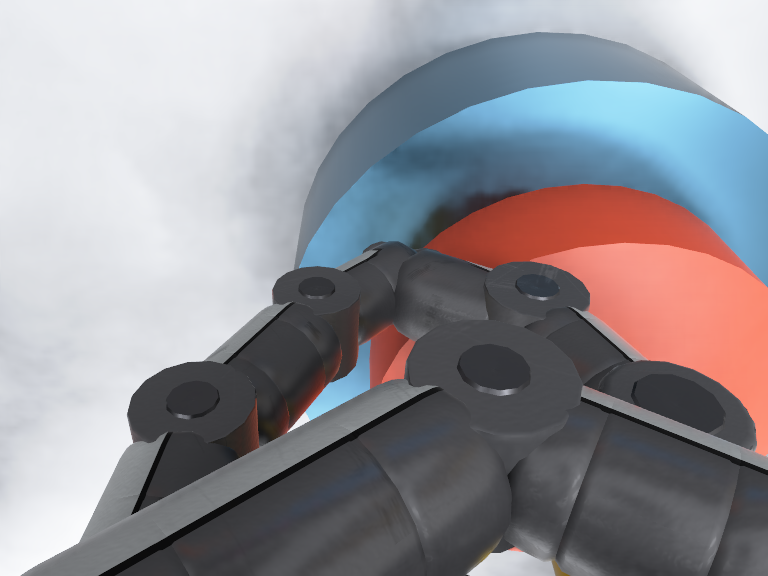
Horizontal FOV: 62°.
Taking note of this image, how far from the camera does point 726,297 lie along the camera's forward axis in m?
0.141

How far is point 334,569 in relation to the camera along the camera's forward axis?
0.047 metres

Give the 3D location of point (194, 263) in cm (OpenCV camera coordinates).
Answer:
(-6.8, -0.9, 23.1)

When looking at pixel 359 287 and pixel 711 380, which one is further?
pixel 359 287

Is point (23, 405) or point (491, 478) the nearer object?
point (491, 478)

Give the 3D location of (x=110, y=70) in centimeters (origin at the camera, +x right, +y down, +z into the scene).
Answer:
(-8.2, -6.5, 19.2)

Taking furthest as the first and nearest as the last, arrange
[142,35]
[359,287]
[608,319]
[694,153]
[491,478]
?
1. [142,35]
2. [694,153]
3. [608,319]
4. [359,287]
5. [491,478]

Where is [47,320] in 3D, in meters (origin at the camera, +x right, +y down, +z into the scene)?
(-0.128, 0.012, 0.243)

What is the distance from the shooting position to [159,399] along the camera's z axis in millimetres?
90

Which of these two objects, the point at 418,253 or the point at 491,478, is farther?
the point at 418,253

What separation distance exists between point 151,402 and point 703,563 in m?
0.069

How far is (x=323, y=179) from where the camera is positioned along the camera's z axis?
19.5cm

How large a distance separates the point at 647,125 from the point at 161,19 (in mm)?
137

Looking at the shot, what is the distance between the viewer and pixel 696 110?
153 mm

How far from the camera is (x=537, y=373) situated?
0.063 meters

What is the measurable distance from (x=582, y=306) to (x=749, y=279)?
0.054m

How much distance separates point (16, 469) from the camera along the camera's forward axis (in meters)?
0.288

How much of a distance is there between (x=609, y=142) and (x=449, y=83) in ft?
0.146

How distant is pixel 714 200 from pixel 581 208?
42 millimetres

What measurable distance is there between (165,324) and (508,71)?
0.158 m

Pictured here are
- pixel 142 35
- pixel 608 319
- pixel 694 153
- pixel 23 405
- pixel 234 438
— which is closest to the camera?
pixel 234 438

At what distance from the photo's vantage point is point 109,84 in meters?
0.195

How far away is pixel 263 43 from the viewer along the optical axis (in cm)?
18.9
